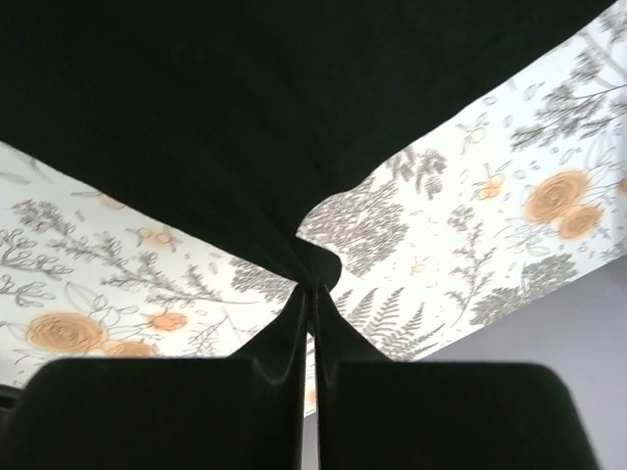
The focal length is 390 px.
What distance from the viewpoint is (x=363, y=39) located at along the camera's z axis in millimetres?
145

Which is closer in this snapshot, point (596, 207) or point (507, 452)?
point (507, 452)

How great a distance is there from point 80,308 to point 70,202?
74 millimetres

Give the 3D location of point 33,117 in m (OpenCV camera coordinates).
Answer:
(-0.103, -0.045, 0.139)

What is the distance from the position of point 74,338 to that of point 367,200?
7.41 inches

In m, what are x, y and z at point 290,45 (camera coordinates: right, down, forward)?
(-0.009, -0.071, 0.140)

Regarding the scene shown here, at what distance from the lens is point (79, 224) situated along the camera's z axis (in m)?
0.175

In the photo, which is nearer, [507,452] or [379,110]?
[507,452]

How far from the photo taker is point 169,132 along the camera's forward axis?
152mm

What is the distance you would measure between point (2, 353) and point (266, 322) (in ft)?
0.503

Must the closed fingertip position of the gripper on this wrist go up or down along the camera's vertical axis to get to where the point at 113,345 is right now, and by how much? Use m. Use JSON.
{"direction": "down", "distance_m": 0.047}

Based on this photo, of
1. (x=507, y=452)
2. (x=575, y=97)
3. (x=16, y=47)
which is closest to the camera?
(x=507, y=452)

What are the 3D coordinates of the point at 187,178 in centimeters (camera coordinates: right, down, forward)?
(-5.4, -2.6, 16.6)

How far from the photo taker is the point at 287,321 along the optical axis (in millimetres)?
102

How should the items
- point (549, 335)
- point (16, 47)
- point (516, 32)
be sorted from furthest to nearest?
point (549, 335) → point (516, 32) → point (16, 47)

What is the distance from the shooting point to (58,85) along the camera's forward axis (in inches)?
5.28

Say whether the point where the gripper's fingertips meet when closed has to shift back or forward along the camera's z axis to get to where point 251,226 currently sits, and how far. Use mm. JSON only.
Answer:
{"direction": "forward", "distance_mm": 36}

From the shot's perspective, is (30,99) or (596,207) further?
(596,207)

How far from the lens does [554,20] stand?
157 mm

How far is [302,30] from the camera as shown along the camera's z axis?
137mm

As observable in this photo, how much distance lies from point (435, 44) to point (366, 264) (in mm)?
128

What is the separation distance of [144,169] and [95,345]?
13.4 centimetres

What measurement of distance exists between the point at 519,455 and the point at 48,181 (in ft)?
0.605

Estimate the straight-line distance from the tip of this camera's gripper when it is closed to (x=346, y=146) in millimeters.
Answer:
68

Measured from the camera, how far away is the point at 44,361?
0.233 meters

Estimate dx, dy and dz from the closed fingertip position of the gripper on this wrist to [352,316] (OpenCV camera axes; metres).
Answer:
(0.029, 0.036, 0.124)

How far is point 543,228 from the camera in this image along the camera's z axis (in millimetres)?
253
